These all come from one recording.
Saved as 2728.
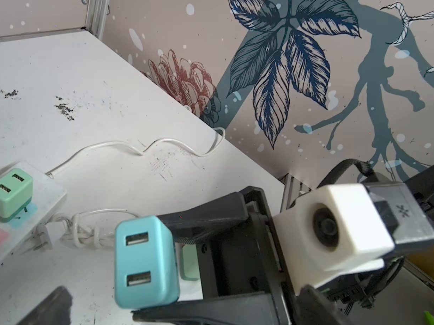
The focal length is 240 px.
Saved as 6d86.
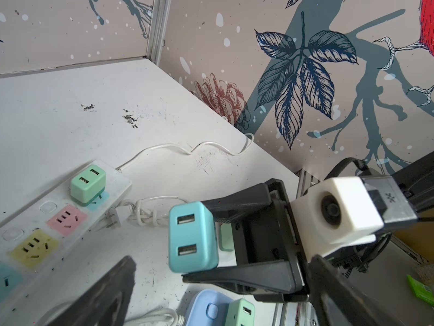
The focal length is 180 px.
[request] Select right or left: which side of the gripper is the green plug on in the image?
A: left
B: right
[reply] A: left
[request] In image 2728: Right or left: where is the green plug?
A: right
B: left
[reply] B: left
